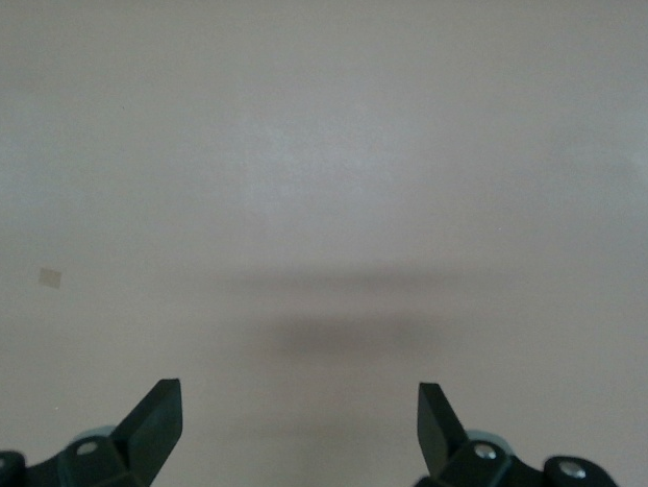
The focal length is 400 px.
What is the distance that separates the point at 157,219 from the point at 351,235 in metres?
0.272

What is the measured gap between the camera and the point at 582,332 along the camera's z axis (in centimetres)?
57.3

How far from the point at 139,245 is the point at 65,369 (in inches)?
8.41

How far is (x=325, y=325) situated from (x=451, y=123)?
0.332 meters

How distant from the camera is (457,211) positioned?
1.842ft

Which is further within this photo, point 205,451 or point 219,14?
point 205,451

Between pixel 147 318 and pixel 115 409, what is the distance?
145 millimetres

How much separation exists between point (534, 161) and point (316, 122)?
1.016ft

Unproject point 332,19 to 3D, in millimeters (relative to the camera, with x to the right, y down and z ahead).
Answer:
(12, -304, 543)

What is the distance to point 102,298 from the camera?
0.575 meters

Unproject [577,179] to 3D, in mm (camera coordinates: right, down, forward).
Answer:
(357, -89, 557)

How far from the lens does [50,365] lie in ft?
1.912

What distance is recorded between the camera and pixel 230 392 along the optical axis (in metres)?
0.583

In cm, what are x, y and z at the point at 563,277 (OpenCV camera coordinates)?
(34.2, 4.9, 56.8)

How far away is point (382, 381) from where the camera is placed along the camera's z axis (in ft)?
1.901

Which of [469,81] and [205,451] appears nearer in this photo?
[469,81]

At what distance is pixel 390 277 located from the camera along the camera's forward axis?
569mm

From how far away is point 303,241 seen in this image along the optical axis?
22.26 inches

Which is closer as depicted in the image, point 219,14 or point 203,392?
point 219,14

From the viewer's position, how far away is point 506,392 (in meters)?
0.580

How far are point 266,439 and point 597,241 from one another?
55.6cm
